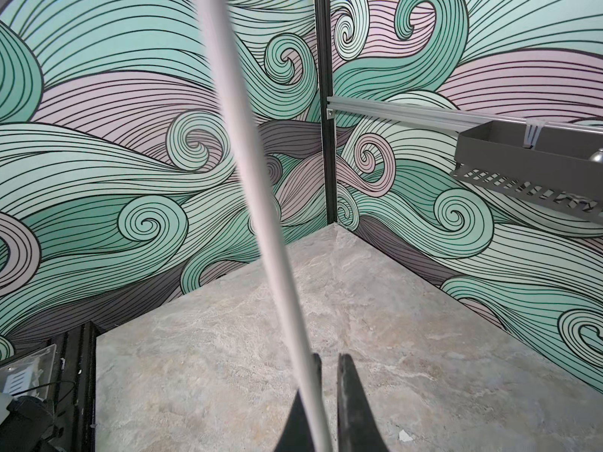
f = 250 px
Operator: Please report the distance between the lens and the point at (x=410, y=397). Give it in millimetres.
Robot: 435 mm from the camera.
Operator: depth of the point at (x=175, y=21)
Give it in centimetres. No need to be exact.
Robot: Maybe 55 cm.
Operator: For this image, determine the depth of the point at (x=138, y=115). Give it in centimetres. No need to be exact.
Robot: About 58 cm.
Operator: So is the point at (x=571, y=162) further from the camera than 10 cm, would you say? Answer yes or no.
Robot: yes
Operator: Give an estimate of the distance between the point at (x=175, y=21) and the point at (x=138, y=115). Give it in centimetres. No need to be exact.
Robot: Roughly 20 cm.
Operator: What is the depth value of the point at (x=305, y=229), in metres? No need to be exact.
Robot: It's about 0.94 m away.
